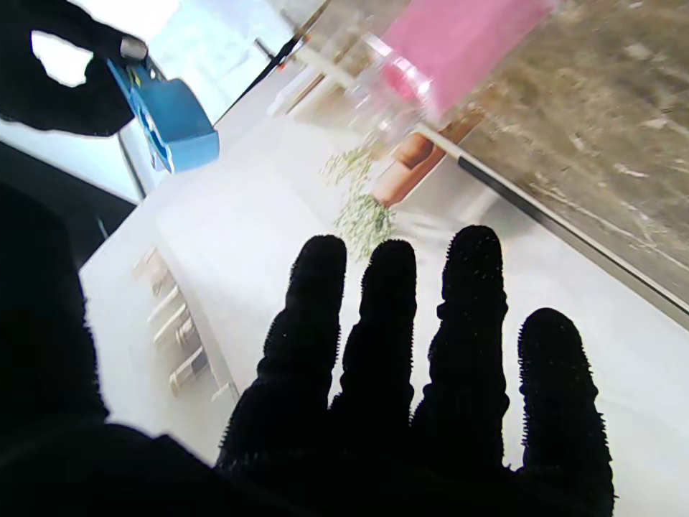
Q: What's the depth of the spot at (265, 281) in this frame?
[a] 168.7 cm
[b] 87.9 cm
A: b
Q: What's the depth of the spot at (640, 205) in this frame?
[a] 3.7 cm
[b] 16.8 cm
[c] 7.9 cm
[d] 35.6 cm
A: d
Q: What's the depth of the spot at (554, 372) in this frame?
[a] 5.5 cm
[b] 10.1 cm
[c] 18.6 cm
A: b
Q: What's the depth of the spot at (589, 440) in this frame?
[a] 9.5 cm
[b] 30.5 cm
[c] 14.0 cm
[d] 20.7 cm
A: a
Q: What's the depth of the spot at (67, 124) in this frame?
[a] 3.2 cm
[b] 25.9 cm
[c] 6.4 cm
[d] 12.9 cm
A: b
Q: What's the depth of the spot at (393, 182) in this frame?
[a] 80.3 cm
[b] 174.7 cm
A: a
